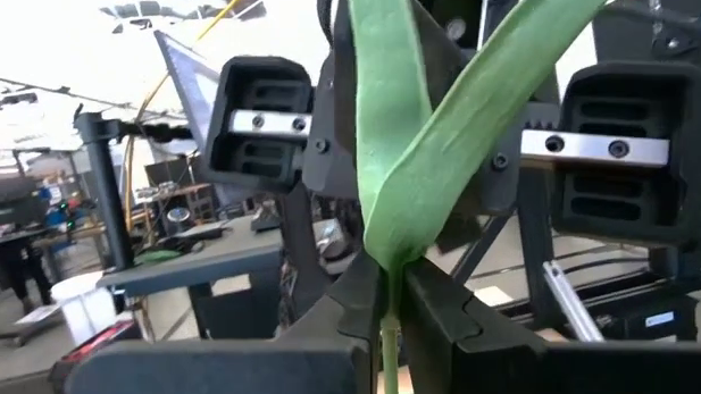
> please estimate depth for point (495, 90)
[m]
0.08 m
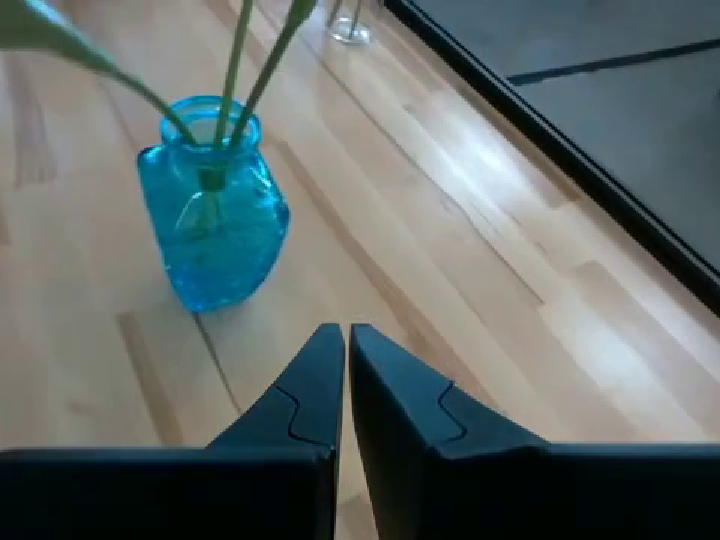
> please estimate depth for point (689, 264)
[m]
0.41 m
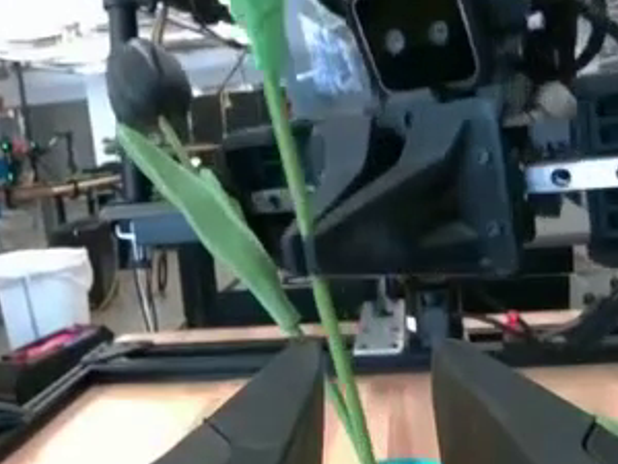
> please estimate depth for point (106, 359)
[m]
0.73 m
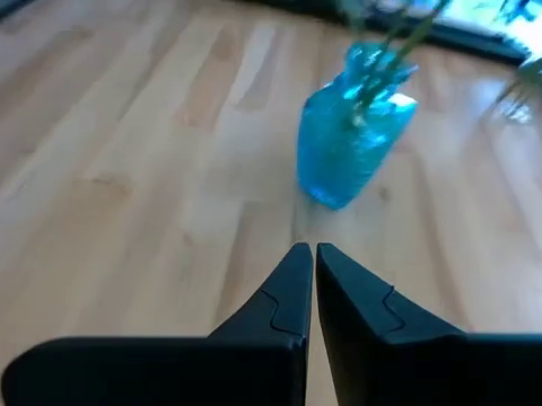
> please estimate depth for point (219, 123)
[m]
0.37 m
